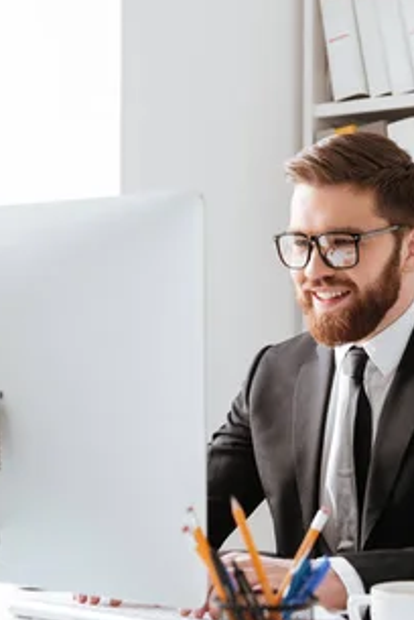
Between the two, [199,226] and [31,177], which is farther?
[31,177]

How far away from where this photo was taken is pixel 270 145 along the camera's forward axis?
3.04 meters

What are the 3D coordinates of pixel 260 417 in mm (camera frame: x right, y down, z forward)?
(82, 163, 2197)

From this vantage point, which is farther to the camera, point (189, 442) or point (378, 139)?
point (378, 139)

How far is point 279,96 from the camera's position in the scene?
3.05 metres

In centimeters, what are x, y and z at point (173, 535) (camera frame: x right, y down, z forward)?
(-3, 20, 132)

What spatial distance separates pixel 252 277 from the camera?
9.82ft

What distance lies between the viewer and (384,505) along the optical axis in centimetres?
196

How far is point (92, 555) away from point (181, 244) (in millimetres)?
310

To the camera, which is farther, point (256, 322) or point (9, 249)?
point (256, 322)

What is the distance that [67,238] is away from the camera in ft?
4.60

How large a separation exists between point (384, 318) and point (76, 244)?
76 cm

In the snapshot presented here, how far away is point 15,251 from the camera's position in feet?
4.72

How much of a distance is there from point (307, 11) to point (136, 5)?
0.51 m

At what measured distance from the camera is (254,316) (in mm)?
2989

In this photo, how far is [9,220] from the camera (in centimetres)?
145

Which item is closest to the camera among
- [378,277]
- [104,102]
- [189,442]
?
[189,442]

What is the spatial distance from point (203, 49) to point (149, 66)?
0.18 m

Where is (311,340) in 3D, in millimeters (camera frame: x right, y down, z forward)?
(161, 47, 2207)

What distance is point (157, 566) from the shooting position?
1337 millimetres

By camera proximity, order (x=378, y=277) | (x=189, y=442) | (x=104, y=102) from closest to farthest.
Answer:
(x=189, y=442)
(x=378, y=277)
(x=104, y=102)

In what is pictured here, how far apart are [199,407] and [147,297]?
0.12 meters

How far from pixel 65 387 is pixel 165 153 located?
1405 mm
